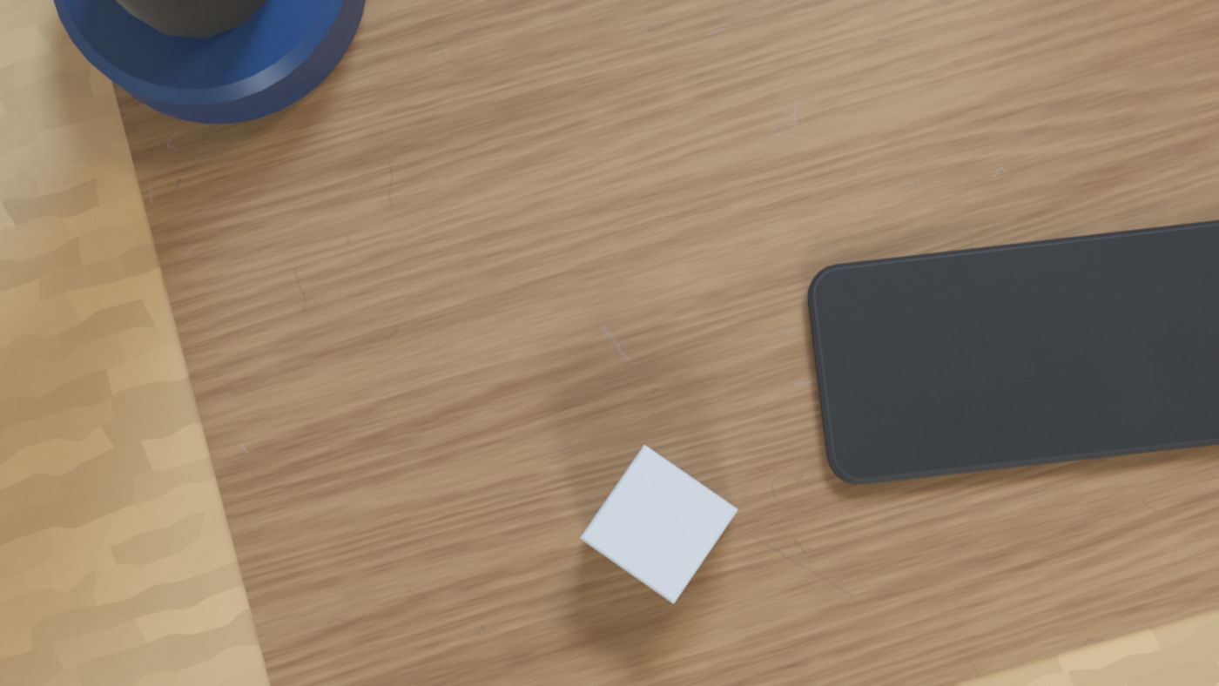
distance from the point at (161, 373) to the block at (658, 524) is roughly 17.3 centimeters
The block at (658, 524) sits 52.2 centimeters from the camera.
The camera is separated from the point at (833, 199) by 56.3 centimeters.
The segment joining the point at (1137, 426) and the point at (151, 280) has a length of 32.0 centimeters.
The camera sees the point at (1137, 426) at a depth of 54.4 centimeters.
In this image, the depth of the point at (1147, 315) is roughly 54.8 centimeters.
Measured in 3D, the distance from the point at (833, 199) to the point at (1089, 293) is 8.6 centimeters.
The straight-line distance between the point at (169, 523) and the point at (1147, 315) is 31.9 centimeters.
